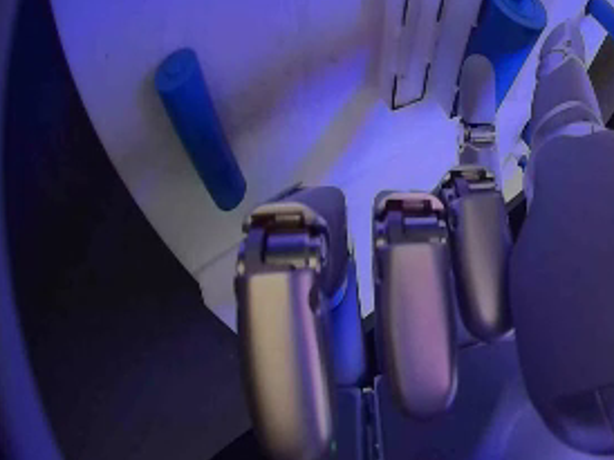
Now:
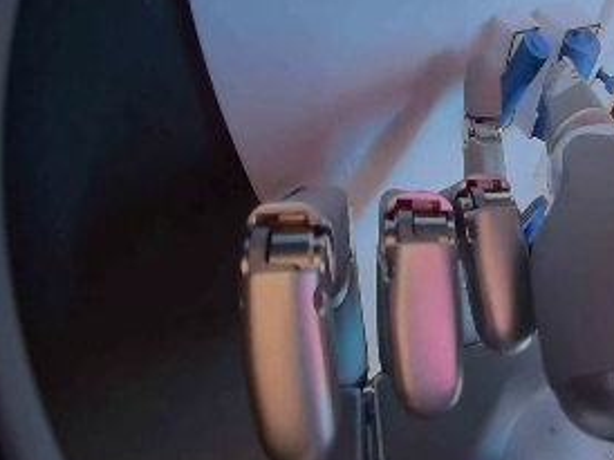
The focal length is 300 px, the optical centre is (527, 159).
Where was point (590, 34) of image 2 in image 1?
out of view
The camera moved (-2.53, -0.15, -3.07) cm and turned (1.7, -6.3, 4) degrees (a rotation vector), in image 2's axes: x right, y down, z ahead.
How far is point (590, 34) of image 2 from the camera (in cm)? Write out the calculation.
Match in image 1: out of view, so can't triangulate
Depth by eye ≈ 17.0 cm
